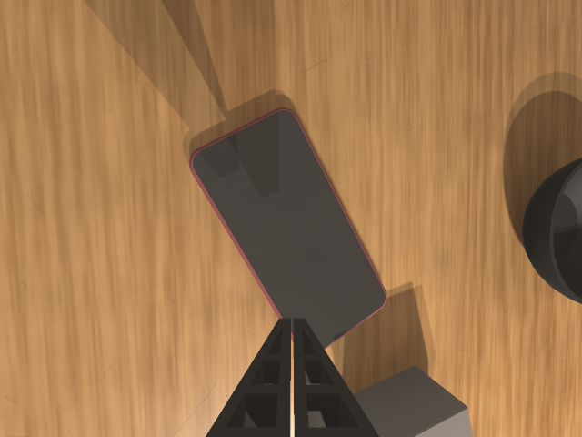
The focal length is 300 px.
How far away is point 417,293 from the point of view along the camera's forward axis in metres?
0.213

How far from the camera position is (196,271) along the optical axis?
17.1 cm

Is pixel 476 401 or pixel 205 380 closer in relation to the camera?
pixel 205 380

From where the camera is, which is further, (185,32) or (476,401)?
(476,401)

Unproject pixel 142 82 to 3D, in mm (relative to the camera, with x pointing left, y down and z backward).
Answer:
(78, -72, -159)

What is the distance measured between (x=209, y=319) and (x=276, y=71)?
150 millimetres

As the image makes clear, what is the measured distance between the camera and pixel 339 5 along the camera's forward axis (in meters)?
0.186

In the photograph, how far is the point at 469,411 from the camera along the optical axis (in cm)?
23.1

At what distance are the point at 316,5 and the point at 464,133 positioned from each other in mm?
132

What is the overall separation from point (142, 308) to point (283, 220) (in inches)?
3.57

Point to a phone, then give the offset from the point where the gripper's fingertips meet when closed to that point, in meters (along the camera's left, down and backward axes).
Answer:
(289, 225), offset (0.001, -0.044, -0.049)

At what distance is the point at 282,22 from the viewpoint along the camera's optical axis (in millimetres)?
177

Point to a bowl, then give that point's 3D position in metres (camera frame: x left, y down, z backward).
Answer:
[564, 230], at (-0.219, 0.010, -0.242)

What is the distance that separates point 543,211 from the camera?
0.198 metres

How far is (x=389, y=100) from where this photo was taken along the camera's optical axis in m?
0.198

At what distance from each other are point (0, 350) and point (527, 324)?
34.7cm

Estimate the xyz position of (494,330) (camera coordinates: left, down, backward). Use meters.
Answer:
(-0.157, 0.087, -0.233)

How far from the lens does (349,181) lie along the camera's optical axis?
0.636 feet
